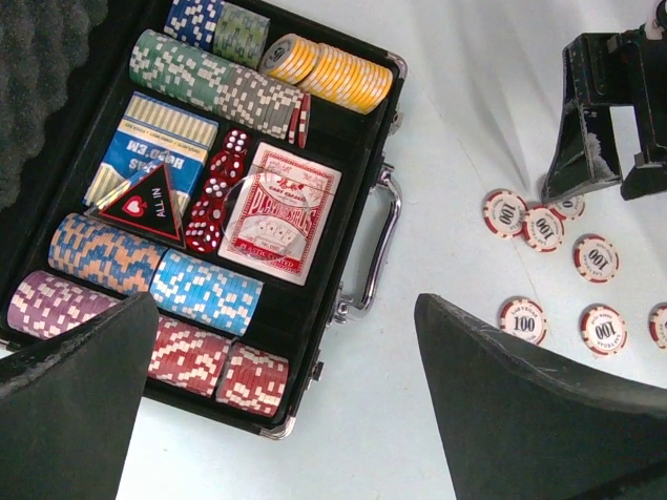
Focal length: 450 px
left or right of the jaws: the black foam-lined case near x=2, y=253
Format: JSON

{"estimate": "left"}

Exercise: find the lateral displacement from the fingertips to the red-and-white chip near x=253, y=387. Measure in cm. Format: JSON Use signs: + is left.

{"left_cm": 2.0}

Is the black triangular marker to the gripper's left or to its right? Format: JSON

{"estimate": "left"}

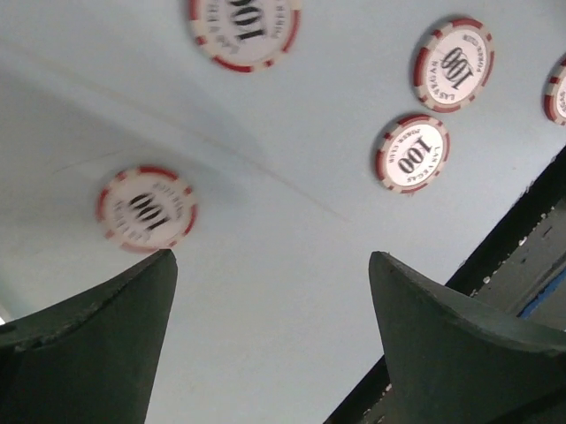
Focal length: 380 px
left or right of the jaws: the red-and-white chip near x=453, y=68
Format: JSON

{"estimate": "right"}

